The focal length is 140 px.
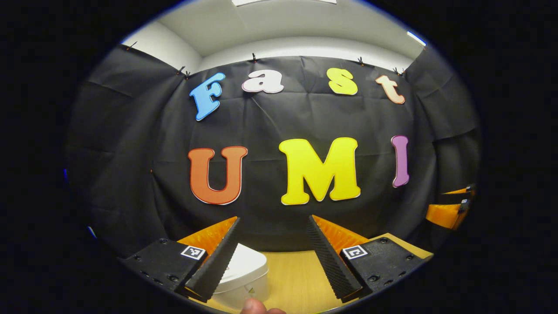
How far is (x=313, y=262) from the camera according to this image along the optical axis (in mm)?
457

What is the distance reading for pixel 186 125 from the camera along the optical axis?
2.053 feet

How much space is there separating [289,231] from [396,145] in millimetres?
694

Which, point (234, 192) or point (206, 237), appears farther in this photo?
point (234, 192)

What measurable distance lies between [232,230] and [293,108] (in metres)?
0.62

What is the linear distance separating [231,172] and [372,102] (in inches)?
33.03

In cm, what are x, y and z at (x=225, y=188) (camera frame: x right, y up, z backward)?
(-21.8, -13.1, -54.7)

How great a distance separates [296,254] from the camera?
527 millimetres

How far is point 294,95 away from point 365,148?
1.478 ft

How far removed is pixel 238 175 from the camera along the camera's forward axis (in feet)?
1.82

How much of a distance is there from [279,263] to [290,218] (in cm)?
27.9

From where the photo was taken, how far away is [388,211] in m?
0.49

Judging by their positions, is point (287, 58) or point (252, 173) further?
point (287, 58)

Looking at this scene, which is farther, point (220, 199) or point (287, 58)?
point (287, 58)

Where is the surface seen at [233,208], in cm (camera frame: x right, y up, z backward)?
(-18.3, -22.4, -53.4)

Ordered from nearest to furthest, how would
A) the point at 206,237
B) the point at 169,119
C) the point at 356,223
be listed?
the point at 206,237 → the point at 356,223 → the point at 169,119

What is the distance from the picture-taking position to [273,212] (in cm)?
52.9

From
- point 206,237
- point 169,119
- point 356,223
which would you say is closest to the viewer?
point 206,237

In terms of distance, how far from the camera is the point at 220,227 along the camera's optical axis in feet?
0.37

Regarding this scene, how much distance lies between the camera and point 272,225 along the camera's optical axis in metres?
0.52

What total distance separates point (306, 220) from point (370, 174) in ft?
1.17

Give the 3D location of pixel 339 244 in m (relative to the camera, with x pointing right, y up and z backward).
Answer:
(0.047, -0.072, -0.081)

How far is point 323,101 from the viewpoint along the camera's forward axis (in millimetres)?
602
